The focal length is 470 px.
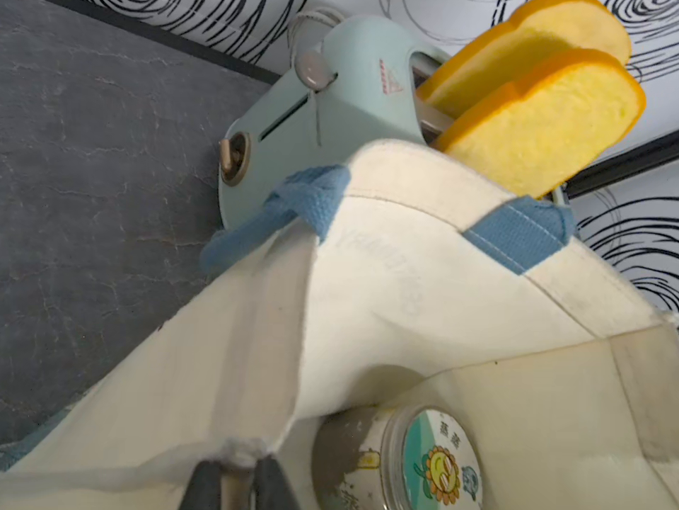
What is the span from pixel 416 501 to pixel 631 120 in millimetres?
259

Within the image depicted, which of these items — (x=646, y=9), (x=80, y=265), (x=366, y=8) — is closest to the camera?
(x=80, y=265)

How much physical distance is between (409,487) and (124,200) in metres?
0.260

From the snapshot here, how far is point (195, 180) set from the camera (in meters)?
0.370

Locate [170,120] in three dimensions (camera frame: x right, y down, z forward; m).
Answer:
(-0.141, -0.104, 0.368)

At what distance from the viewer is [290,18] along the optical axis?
0.448 m

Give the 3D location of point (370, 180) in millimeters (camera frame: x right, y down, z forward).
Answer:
(10, -29, 201)

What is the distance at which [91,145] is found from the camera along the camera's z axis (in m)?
0.315

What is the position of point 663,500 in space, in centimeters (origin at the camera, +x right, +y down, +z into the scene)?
(15.9, 11.5, 29.9)

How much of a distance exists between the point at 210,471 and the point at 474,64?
0.968 ft

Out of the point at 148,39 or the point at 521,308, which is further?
the point at 148,39

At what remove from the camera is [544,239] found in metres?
0.253

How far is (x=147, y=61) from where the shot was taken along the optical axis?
0.366 metres

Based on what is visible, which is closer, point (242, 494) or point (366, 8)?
point (242, 494)

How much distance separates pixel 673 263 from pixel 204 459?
0.870m

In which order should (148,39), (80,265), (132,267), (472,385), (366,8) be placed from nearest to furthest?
(80,265) → (132,267) → (472,385) → (148,39) → (366,8)

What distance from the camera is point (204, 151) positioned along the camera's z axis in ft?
1.257

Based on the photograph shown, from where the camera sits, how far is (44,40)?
0.307 metres

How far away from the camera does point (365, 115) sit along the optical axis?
274 mm

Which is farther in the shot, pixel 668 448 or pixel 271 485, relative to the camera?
pixel 668 448

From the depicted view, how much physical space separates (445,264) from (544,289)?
57 mm

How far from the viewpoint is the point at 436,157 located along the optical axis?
0.206 meters

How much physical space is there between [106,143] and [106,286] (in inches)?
4.05
